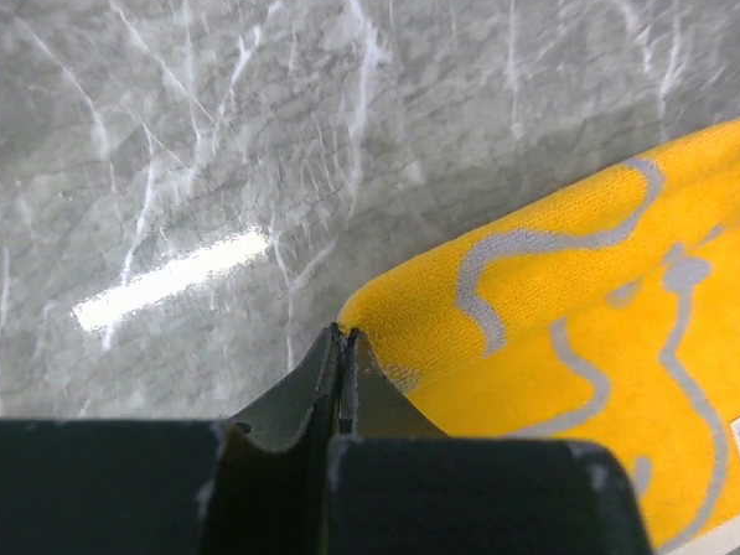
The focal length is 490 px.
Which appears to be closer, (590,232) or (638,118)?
(590,232)

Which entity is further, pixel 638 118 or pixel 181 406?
pixel 638 118

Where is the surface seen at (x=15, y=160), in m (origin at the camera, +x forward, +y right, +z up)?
(0.199, -0.147, 0.049)

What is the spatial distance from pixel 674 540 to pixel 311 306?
218 mm

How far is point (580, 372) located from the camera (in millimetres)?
232

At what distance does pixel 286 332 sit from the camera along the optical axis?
21.8 centimetres

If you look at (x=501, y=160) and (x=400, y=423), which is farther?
(x=501, y=160)

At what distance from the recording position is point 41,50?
0.198 m

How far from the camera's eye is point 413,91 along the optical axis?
8.71 inches

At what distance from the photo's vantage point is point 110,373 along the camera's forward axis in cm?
20.8

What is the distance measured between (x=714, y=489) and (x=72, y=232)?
13.01 inches

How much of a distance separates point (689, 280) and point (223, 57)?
24.3cm

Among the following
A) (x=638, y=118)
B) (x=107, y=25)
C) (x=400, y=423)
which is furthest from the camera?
(x=638, y=118)

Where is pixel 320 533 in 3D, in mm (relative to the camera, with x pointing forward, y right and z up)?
(68, -7, -36)

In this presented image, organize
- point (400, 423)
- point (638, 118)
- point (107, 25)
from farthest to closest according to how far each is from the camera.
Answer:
point (638, 118) → point (107, 25) → point (400, 423)

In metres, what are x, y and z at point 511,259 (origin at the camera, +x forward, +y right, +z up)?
(0.196, 0.057, 0.007)

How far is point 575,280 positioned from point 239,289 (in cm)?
14.7

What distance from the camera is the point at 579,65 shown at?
0.232 metres

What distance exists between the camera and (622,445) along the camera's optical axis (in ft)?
0.776

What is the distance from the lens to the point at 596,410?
234 mm

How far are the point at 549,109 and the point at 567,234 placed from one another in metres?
0.069

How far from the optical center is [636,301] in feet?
0.771

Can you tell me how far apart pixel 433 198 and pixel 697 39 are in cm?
15.7
